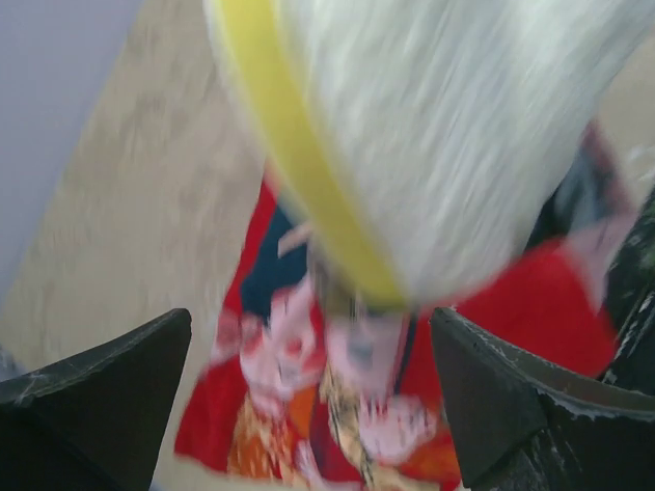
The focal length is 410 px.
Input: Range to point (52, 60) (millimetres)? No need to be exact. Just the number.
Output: 542
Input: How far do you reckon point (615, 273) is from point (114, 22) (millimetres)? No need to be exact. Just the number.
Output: 718
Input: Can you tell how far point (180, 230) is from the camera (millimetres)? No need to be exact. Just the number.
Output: 528
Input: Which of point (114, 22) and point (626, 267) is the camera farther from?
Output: point (114, 22)
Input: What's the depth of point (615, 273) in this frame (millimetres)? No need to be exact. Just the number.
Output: 389
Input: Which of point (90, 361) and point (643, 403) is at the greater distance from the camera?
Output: point (90, 361)
